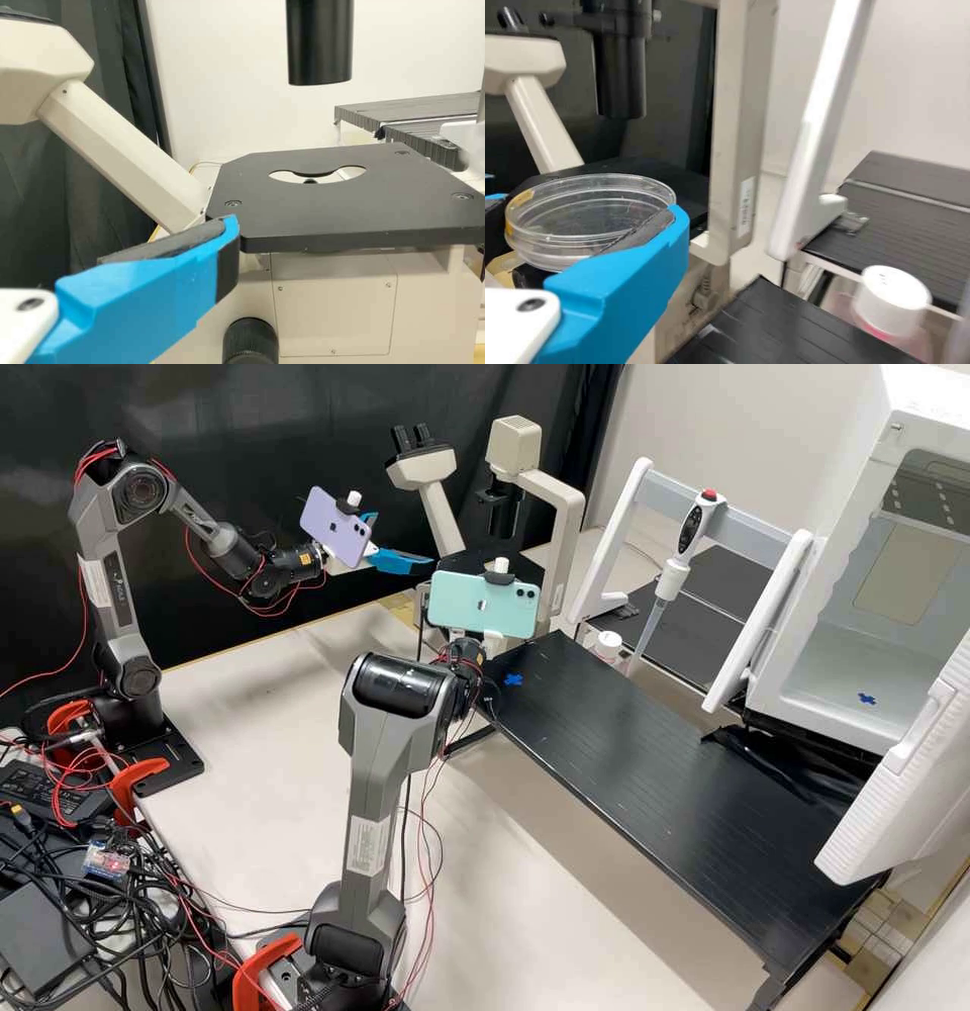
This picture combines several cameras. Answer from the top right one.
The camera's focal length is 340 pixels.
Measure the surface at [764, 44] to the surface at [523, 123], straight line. Best guess: 32.7 centimetres.
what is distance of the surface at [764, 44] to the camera 24.9 centimetres from the camera.
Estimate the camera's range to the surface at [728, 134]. Close to 25.7 centimetres.
